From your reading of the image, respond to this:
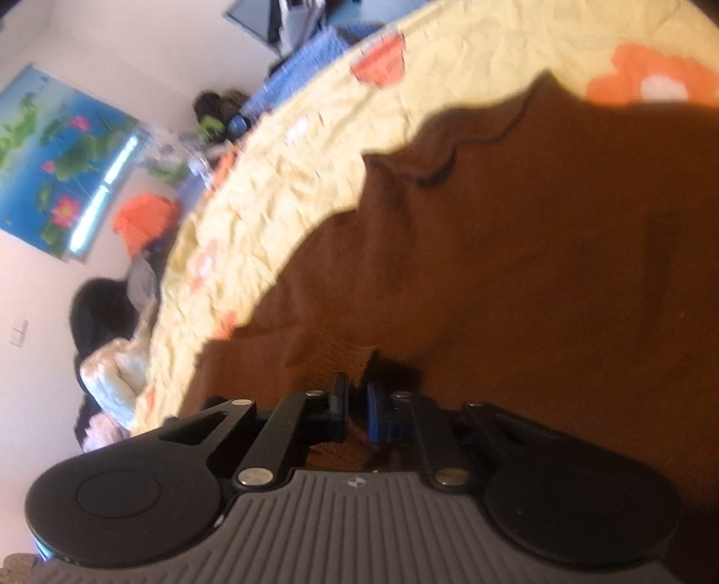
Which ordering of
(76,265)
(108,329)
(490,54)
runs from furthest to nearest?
(76,265)
(108,329)
(490,54)

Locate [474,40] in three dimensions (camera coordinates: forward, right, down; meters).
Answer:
(0.225, 0.110, -0.241)

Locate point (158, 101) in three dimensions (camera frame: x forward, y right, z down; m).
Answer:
(2.073, -1.646, -1.674)

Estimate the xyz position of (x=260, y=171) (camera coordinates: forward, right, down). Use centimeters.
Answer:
(46.5, -14.3, -19.6)

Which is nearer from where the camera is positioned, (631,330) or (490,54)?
(631,330)

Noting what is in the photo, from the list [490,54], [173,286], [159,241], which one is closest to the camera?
[490,54]

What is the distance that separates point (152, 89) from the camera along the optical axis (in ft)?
6.65

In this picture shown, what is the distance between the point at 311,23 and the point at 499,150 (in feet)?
5.55

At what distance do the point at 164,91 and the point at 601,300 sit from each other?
320.2 centimetres

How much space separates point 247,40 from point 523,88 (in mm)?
2627

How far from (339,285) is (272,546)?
19.4 cm

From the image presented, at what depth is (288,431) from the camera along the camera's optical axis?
0.243ft

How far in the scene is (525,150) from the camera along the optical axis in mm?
155

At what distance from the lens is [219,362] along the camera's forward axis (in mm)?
280

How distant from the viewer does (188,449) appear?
61mm

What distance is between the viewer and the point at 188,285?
52.4 centimetres

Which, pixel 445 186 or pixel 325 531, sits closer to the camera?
pixel 325 531

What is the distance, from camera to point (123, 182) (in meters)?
1.86

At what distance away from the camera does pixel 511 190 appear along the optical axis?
6.15 inches

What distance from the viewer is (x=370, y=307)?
0.661 feet

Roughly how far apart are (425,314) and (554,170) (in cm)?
10.3

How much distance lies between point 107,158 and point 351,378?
103.67 inches

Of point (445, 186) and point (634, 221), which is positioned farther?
point (445, 186)
